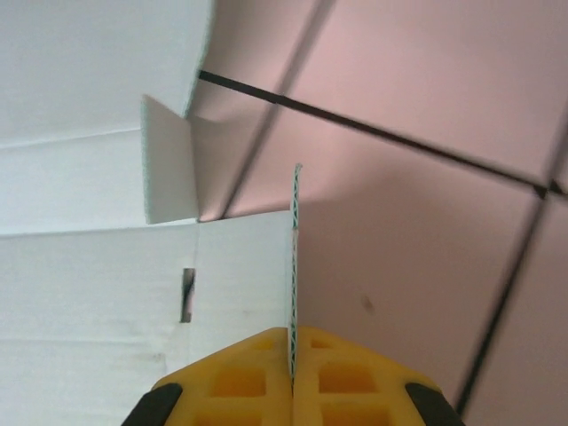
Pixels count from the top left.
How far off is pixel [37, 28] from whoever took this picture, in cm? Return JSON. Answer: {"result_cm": 18.1}
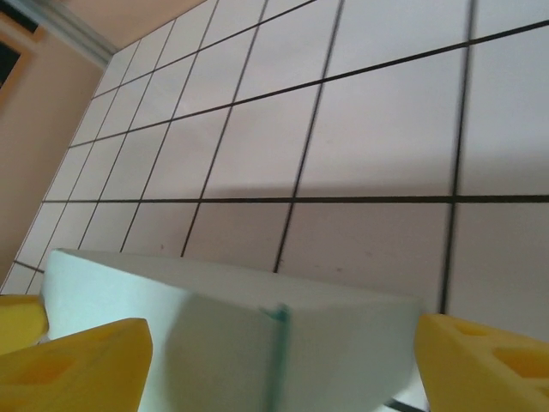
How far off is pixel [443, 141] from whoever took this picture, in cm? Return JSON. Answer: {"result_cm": 18.5}
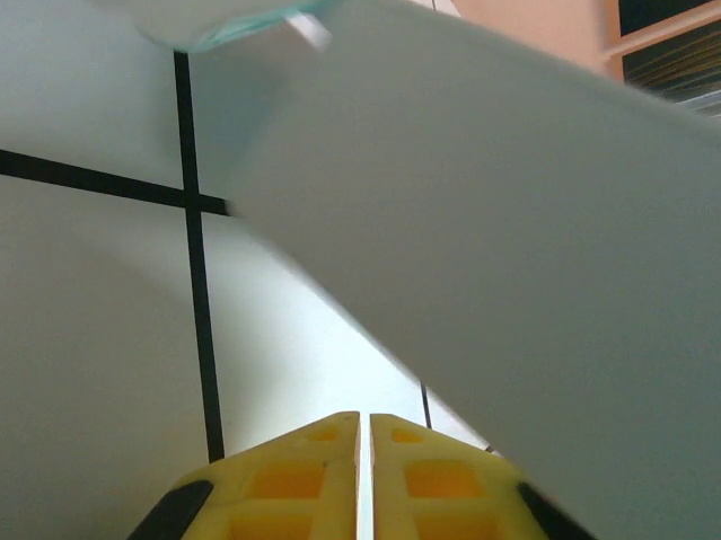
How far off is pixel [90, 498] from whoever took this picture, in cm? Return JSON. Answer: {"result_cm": 6.8}
